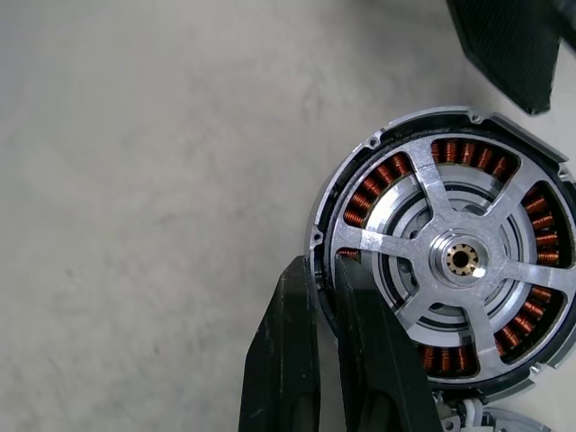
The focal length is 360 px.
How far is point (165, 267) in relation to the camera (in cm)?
11.6

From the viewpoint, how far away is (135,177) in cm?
12.1

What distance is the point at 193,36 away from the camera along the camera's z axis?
0.442 ft

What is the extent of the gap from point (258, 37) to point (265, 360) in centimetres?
12.1

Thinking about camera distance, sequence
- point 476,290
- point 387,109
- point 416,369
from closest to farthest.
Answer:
1. point 416,369
2. point 476,290
3. point 387,109

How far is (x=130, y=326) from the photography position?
11.1 centimetres

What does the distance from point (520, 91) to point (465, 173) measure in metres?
0.03

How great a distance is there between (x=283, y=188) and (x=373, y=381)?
3.05 inches

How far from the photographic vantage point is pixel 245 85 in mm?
133

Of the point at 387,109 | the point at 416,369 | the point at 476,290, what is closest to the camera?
the point at 416,369

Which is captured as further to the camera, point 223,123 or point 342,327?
point 223,123

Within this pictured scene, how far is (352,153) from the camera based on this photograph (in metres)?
0.11

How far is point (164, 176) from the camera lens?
0.400ft

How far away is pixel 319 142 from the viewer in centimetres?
13.3

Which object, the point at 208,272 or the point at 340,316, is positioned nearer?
the point at 340,316

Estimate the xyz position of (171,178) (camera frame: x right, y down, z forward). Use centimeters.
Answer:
(-3.9, -1.3, 12.2)

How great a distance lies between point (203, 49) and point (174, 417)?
0.419ft

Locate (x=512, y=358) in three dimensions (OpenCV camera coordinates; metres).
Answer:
(0.067, 0.043, 0.104)

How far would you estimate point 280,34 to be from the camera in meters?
0.14

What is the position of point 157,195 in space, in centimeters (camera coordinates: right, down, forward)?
(-4.3, -0.7, 12.0)

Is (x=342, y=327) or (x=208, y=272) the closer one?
(x=342, y=327)

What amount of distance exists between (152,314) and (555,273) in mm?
123

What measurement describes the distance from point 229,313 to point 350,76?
101 mm
